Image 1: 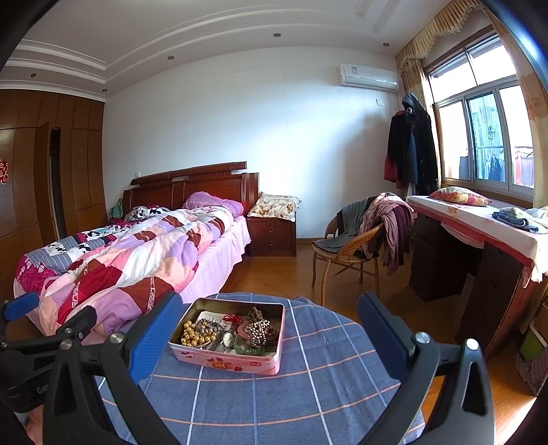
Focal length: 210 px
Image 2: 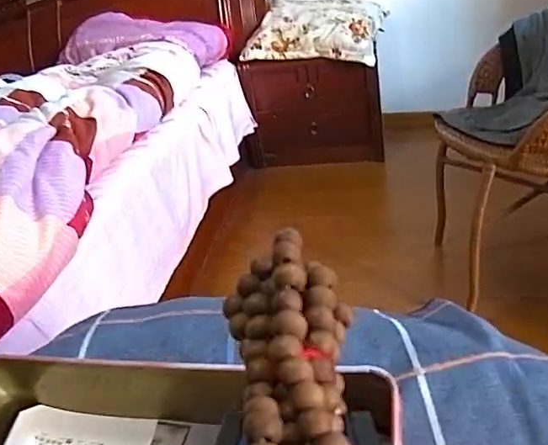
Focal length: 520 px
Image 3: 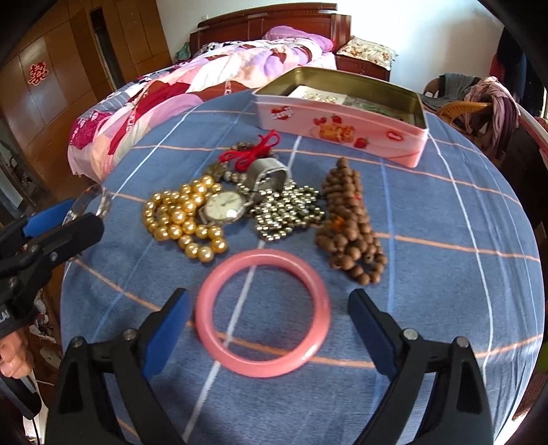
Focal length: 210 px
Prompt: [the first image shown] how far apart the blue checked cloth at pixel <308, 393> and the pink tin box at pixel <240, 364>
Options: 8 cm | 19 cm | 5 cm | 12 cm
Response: 12 cm

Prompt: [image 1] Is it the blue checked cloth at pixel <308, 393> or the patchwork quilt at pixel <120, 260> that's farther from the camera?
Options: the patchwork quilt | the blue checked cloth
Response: the patchwork quilt

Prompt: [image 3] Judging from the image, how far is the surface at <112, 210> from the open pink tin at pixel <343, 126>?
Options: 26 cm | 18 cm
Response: 26 cm

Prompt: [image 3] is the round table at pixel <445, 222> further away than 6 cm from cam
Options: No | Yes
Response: Yes

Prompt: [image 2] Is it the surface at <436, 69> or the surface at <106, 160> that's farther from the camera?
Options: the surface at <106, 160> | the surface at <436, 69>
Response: the surface at <436, 69>

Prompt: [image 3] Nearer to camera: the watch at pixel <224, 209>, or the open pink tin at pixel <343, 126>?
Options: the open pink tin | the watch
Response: the watch

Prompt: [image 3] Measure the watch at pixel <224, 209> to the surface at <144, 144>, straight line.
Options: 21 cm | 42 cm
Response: 21 cm

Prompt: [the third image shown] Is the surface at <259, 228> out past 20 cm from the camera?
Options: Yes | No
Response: No

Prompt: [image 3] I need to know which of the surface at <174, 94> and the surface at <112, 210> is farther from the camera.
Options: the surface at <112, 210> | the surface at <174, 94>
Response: the surface at <174, 94>

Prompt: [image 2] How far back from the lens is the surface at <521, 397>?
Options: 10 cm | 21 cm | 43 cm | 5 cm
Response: 21 cm

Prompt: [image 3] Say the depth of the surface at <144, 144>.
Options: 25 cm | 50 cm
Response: 25 cm

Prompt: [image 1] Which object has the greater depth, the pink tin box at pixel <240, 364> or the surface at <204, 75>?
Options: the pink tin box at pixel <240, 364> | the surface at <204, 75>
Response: the surface at <204, 75>

